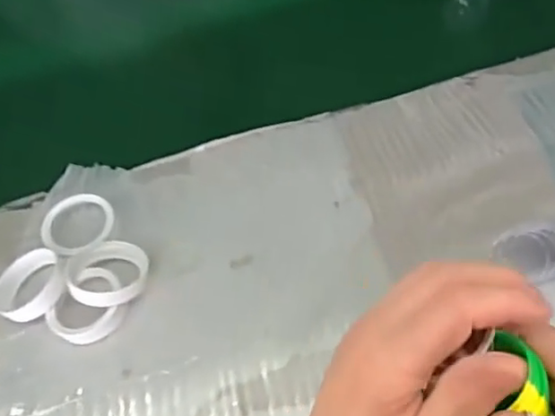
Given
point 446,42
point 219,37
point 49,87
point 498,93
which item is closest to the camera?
point 498,93

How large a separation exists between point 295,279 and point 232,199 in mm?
91

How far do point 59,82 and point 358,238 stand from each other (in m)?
0.639

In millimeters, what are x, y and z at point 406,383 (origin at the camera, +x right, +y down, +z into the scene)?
(50, 67, 216)

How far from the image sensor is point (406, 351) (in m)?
0.218

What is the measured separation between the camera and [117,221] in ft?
1.652

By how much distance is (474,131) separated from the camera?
465mm

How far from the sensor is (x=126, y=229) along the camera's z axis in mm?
502

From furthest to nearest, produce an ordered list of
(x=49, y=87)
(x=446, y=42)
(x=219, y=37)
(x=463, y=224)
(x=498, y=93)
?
(x=219, y=37)
(x=49, y=87)
(x=446, y=42)
(x=498, y=93)
(x=463, y=224)

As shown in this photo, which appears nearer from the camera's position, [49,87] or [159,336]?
[159,336]

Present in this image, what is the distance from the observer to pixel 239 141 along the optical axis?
1.695ft

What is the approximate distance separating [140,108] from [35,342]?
58.1cm

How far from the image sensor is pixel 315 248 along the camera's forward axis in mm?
450

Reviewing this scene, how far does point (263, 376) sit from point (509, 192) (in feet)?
0.758

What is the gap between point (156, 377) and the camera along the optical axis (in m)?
0.435

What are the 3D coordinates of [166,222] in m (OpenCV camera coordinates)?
(-0.084, 0.011, 0.495)

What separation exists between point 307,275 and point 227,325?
66 millimetres

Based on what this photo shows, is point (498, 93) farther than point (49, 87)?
No

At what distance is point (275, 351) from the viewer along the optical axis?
0.418 metres

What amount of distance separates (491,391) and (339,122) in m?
0.344

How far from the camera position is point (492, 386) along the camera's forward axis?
0.633 feet

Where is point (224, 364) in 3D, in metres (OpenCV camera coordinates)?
(-0.033, 0.109, 0.424)

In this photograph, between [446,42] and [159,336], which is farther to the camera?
[446,42]
